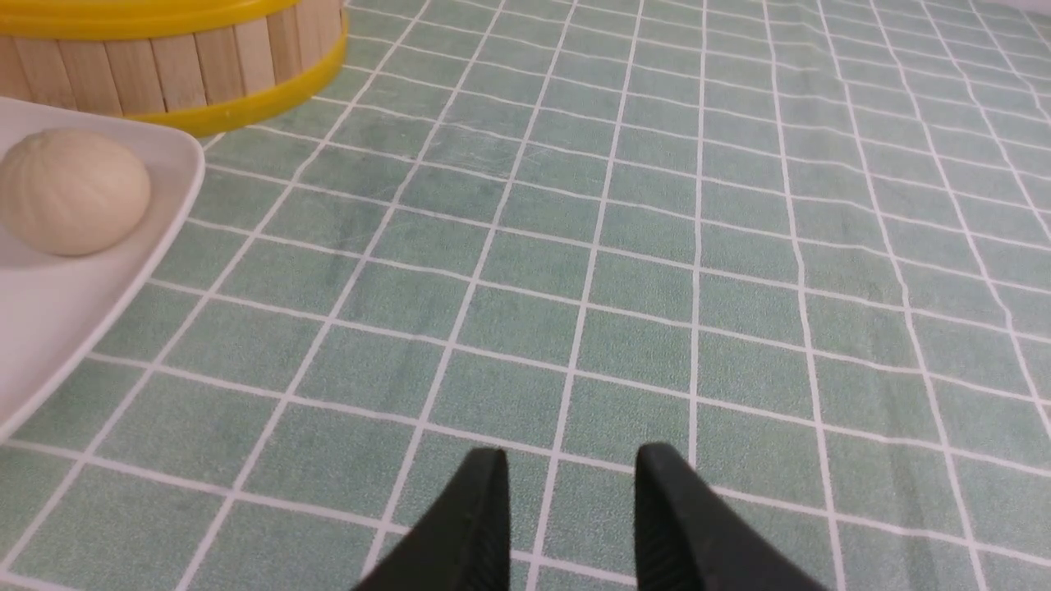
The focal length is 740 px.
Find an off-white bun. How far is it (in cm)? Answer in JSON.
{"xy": [75, 177], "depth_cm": 27.2}
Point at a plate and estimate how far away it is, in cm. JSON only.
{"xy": [67, 296], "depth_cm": 27.7}
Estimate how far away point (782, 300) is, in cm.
33.9
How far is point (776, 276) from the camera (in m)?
0.351
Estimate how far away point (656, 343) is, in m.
0.309
